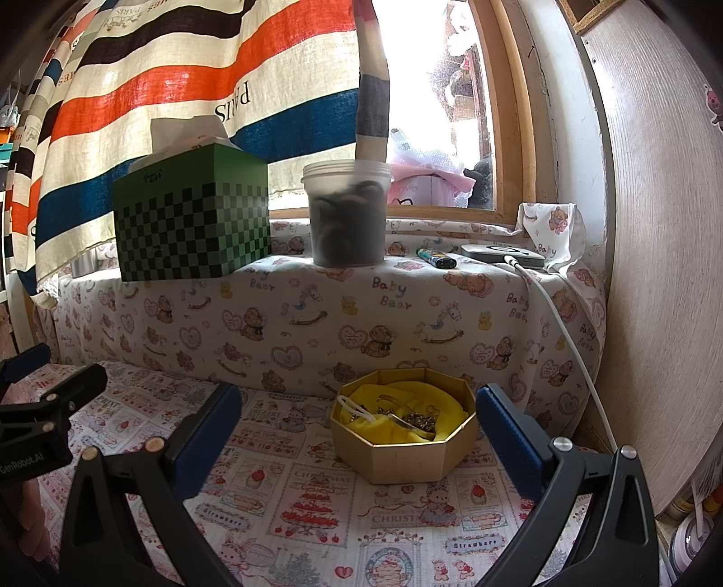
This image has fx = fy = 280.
farther item, the surface at (335, 250) vs the surface at (484, 457) ... surface at (335, 250)
the surface at (179, 130) camera depth (inches) ... 9.5
the surface at (422, 355) camera depth (inches) ... 10.4
viewer distance to the surface at (313, 291) (inches) ... 10.1
